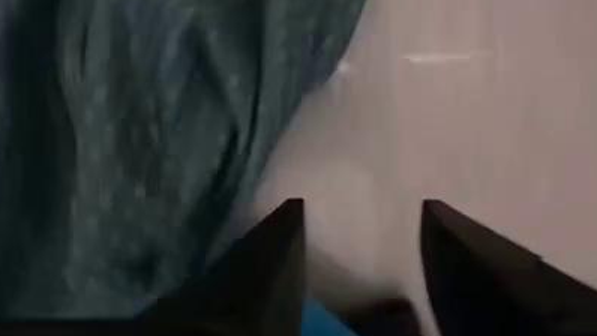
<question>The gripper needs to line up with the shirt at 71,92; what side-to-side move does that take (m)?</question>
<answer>Left by 0.110 m.</answer>
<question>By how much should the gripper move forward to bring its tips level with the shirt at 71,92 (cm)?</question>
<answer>8.4 cm.</answer>
